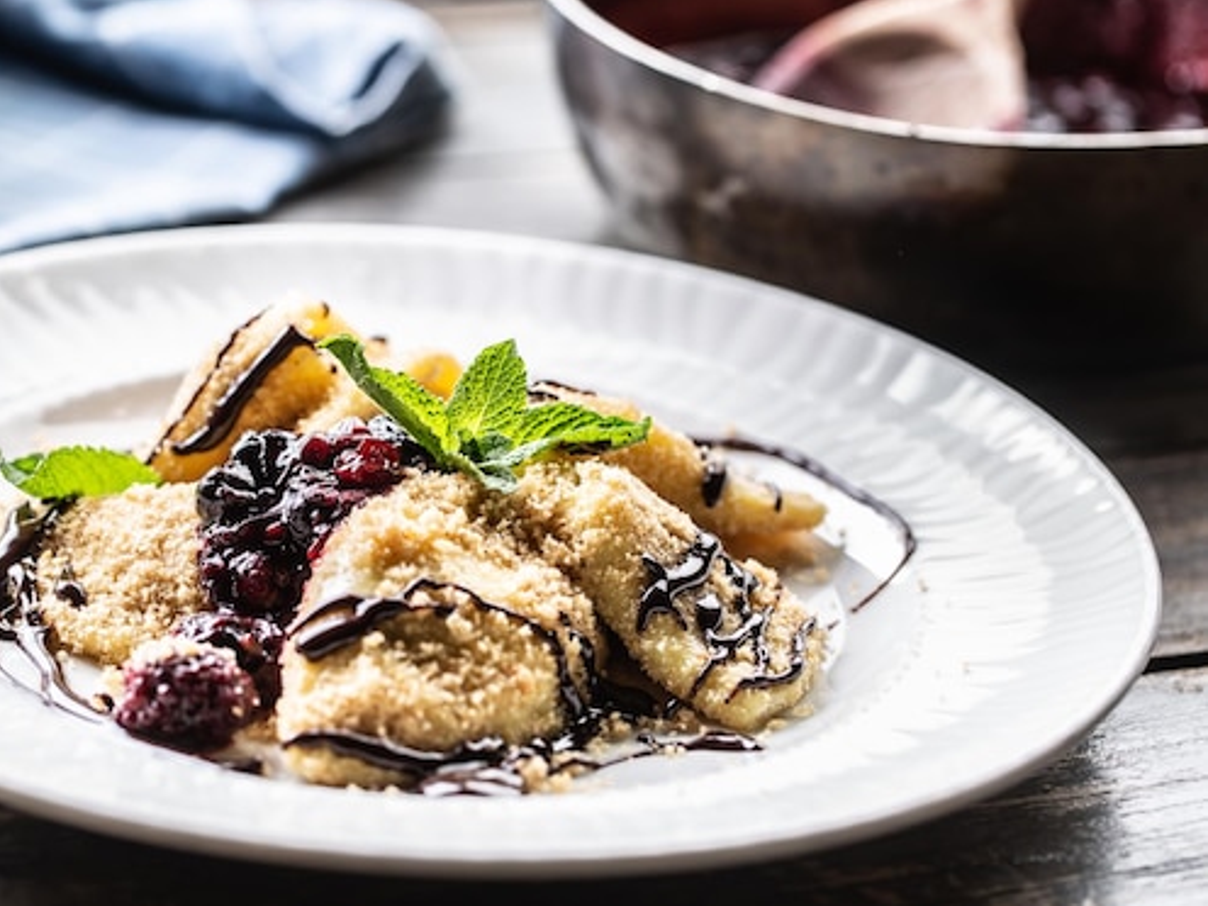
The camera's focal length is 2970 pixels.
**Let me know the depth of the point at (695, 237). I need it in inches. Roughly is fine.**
about 27 inches

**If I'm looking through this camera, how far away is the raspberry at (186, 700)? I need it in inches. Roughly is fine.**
about 19 inches

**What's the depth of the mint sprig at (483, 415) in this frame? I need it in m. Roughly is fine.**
about 0.54 meters

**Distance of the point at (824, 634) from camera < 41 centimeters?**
no

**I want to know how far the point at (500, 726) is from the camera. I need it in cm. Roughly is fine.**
about 50 centimeters

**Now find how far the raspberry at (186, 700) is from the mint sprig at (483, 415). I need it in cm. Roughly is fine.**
about 8 centimeters

